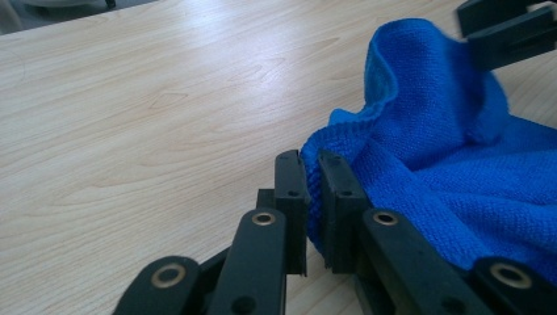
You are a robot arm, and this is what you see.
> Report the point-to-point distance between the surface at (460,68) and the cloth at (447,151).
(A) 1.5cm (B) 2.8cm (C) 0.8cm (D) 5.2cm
(D)
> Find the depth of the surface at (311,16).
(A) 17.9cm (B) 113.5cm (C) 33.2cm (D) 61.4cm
(C)
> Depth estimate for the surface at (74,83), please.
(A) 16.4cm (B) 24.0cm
(B)
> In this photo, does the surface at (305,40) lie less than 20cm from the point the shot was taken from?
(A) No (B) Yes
(A)
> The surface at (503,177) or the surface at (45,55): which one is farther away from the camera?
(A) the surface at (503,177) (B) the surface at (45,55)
(B)
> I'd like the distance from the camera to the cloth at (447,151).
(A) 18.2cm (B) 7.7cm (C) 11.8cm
(A)
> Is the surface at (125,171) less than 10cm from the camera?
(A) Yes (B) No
(B)
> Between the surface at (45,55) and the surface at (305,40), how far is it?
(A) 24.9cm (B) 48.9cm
(A)
